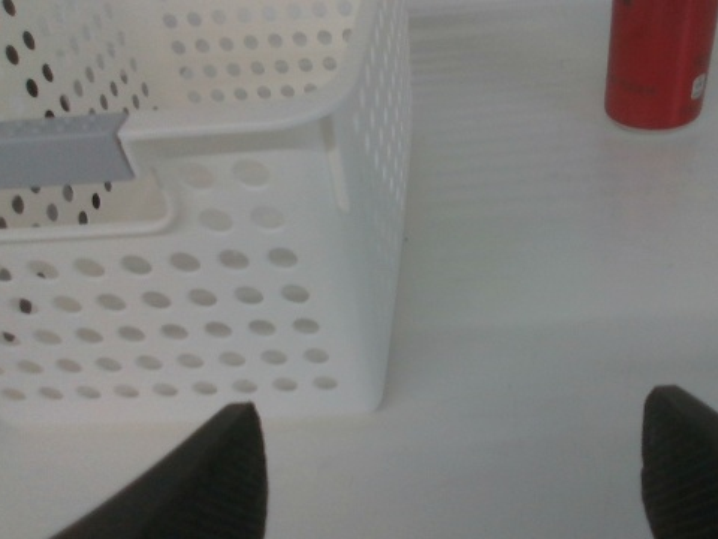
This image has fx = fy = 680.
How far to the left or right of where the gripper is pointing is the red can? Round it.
11 centimetres right
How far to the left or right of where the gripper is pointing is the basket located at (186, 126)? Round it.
6 centimetres left
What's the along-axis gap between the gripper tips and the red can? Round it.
28 centimetres
